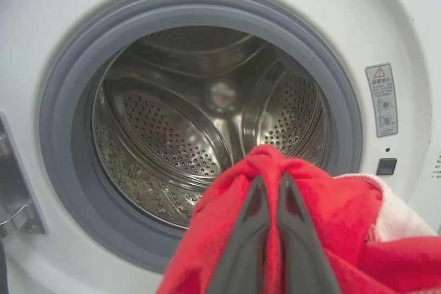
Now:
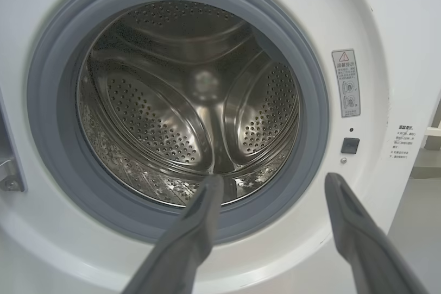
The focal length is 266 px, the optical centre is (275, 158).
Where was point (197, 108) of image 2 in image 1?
[214, 120]
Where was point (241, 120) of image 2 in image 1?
[260, 130]
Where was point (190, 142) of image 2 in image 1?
[209, 154]
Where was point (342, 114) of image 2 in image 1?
[378, 134]
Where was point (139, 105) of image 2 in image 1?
[156, 121]
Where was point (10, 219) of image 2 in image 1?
[33, 261]
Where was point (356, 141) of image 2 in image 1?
[393, 161]
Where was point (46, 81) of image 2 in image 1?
[58, 122]
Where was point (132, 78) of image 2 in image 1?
[147, 94]
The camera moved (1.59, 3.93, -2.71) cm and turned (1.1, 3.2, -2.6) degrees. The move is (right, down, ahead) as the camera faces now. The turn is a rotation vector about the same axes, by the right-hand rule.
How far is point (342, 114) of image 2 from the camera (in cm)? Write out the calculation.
In image 1: (378, 134)
Lens distortion: small
Corrected for the turn = (378, 134) rotated by (-1.1, -3.2, 2.6) degrees = (362, 144)
Shift in y = 144 − 114 = 30 px
Pixels from centre = 144 − 158 = -14 px
Depth = (focal length × move down − pixels from centre × move ahead) ÷ shift = (266 × 3.93 − (-14) × (-2.71)) ÷ 30 = (1045.38 − 37.94) ÷ 30 = 1007.44 ÷ 30 = 33.6 cm
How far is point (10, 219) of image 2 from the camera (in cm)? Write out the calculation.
In image 1: (33, 261)
Lens distortion: too large to triangulate
Depth ≈ 30.5 cm
